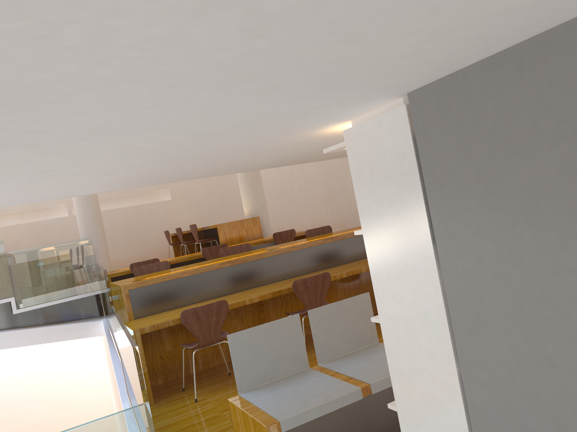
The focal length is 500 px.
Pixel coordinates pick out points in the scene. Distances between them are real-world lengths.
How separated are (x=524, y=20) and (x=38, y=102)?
93 cm

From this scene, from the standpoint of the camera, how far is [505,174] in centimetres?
123

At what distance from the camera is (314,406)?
7.77ft

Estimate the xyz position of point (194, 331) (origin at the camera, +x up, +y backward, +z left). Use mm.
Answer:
(-884, -3814, 716)

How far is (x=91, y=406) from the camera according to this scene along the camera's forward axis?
10.4 meters

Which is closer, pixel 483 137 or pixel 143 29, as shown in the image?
pixel 143 29

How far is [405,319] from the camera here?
1.68 meters

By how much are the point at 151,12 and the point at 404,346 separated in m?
1.41

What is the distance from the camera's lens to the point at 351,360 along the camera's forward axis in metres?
2.94

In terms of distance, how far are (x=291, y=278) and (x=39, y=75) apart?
441 centimetres

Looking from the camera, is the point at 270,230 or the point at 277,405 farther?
the point at 270,230

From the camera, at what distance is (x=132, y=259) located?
11.0 meters

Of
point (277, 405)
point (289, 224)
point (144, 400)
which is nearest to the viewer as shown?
point (277, 405)

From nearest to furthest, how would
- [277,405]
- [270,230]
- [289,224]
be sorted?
[277,405] → [270,230] → [289,224]

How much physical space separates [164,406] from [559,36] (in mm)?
3613

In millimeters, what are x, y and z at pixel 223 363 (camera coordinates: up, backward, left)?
(-1373, -4656, 601)

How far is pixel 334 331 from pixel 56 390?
29.8 feet

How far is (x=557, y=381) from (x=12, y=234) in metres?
10.7

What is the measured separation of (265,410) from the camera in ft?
7.99

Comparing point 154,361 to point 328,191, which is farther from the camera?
point 328,191

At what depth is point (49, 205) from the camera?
1031cm

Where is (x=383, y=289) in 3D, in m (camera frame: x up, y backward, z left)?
(-0.26, -1.76, -0.33)

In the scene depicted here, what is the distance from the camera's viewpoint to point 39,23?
600 mm
